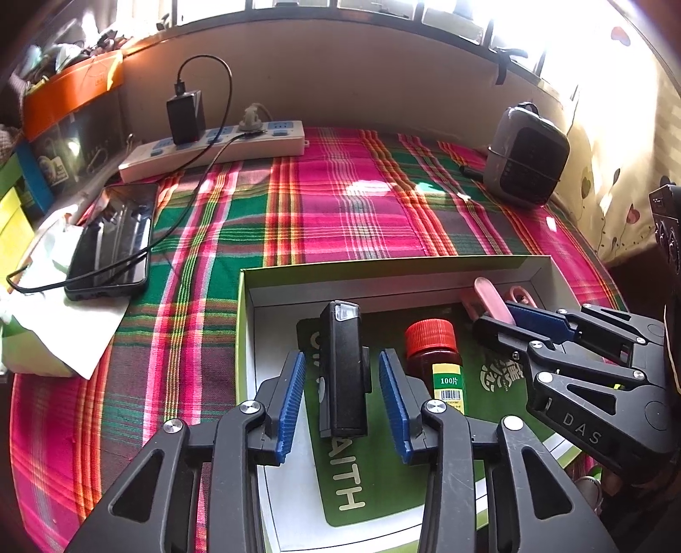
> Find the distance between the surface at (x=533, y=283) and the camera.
That's 19.4 centimetres.
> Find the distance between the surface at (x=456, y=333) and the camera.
That's 15.9 centimetres.
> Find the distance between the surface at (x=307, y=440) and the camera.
That's 11.4 centimetres.
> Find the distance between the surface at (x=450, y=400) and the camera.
That's 10.2 centimetres.
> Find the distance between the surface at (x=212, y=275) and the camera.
That's 16.5 centimetres.
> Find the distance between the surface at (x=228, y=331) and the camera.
That's 14.4 centimetres.
